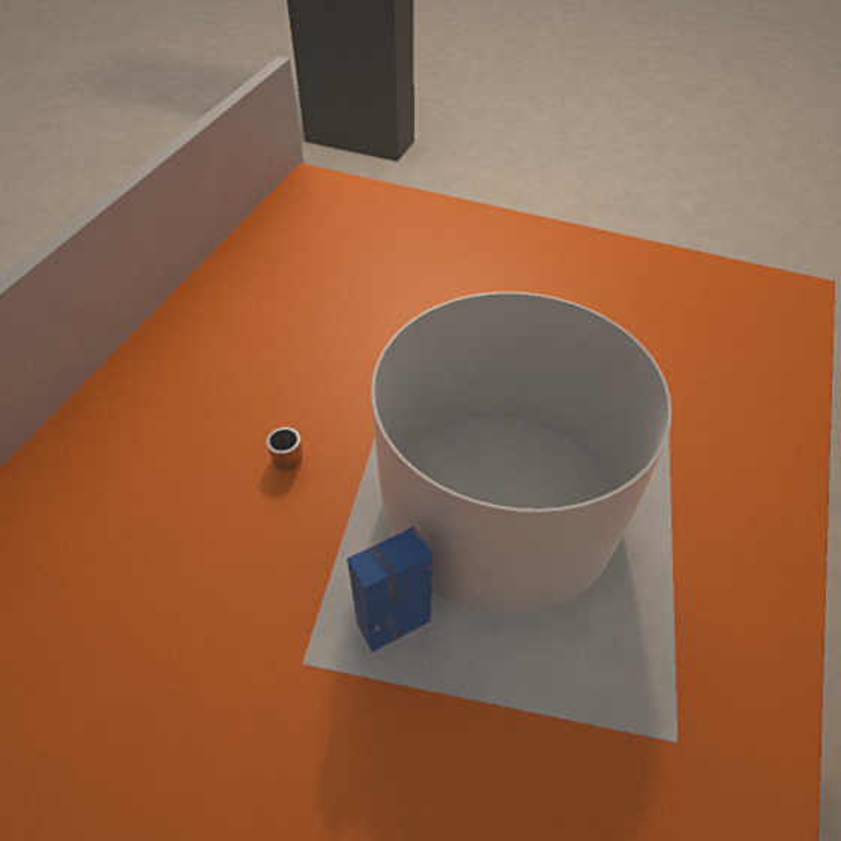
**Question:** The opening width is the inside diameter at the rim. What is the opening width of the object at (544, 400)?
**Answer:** 25 centimetres.

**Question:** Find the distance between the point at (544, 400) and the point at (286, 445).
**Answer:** 30 centimetres.

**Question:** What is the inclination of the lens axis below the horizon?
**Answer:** 49°.

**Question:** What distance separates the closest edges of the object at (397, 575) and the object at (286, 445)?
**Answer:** 20 centimetres.

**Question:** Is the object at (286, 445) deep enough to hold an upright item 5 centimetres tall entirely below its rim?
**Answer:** No.

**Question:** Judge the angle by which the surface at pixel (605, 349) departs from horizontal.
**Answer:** 90°.

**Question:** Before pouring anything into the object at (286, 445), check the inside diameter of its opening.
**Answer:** 3 centimetres.

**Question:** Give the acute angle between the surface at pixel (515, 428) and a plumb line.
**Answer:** 90°.

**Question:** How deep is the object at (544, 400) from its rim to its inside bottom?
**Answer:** 18 centimetres.

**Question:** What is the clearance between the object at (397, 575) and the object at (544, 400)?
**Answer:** 1 centimetre.

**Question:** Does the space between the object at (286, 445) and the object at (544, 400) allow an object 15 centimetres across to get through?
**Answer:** No.

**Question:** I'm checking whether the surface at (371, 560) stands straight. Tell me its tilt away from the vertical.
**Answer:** 90°.

